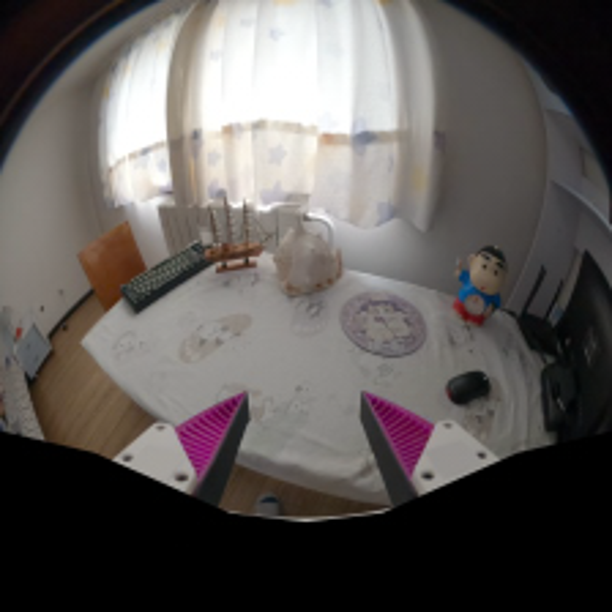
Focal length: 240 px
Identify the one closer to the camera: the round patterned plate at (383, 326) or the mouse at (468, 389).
mouse
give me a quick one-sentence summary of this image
A gripper with magenta-lined fingers faces a cloth-covered table by a curtained window, with a keyboard, model ship, pitcher, round patterned mat, cartoon figurine and mouse on it.
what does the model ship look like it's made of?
Brown wood, by the look of it
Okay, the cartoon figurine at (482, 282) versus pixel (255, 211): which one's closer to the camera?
cartoon figurine at (482, 282)
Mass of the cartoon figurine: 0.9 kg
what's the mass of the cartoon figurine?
The cartoon figurine's mass is 0.9 kg.
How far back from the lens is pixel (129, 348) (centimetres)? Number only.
47.6
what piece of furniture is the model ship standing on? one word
Table
